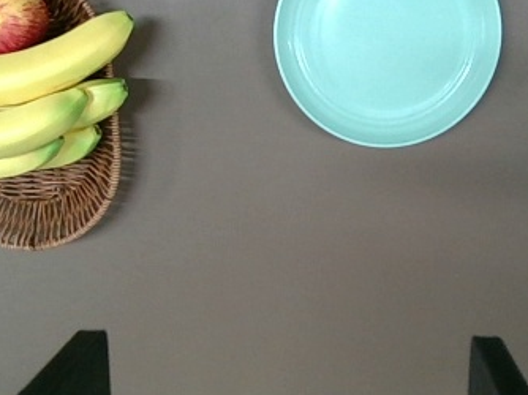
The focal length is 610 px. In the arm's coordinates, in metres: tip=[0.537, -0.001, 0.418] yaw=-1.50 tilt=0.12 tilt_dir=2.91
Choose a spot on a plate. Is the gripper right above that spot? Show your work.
Plate: pixel (389, 30)
Where the gripper would land: (334, 116)
Error right in the picture ≈ 0.051 m
Error up in the picture ≈ 0.078 m
Picture right, in the arm's axes = (cos(yaw), sin(yaw)) = (cos(-1.50), sin(-1.50)) = (0.071, -0.997)
Picture up, in the arm's axes = (-sin(yaw), cos(yaw)) = (0.997, 0.071)
Move = error right × picture right + error up × picture up = 0.051 × (0.071, -0.997) + 0.078 × (0.997, 0.071) = (0.081, -0.045) m
Target = tip + move = (0.537, -0.001) + (0.081, -0.045) = (0.618, -0.046) m
Distance to move = √(0.081² + (-0.045)²) = 0.093 m
Lined up (within 0.02 m)? 0.093 ≥ 0.02, so no
